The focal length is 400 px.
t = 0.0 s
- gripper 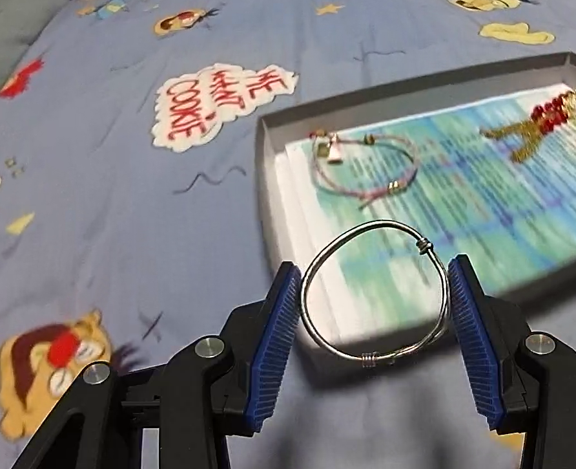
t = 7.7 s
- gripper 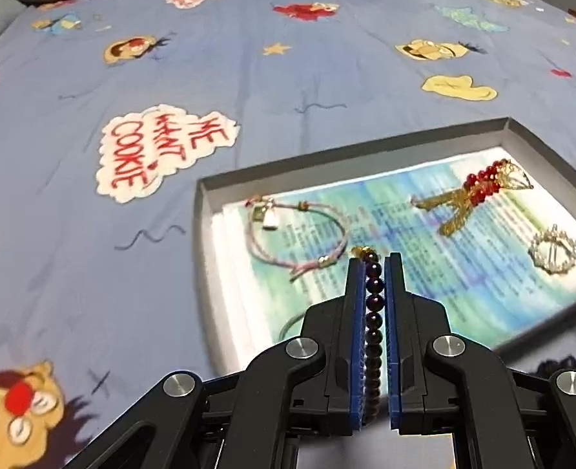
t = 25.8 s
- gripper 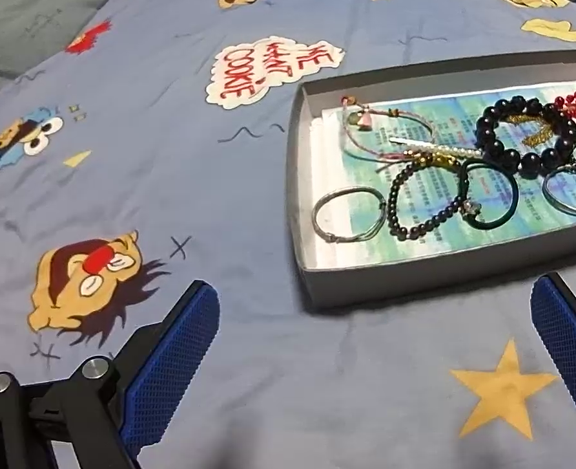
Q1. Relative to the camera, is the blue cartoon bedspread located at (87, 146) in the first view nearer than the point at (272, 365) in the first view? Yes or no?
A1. No

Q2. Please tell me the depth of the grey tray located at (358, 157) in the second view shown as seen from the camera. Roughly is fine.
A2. ~32 cm

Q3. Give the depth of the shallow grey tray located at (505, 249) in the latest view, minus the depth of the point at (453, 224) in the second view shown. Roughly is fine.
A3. -11 cm

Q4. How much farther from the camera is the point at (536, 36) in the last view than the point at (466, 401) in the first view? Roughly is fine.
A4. 21 cm

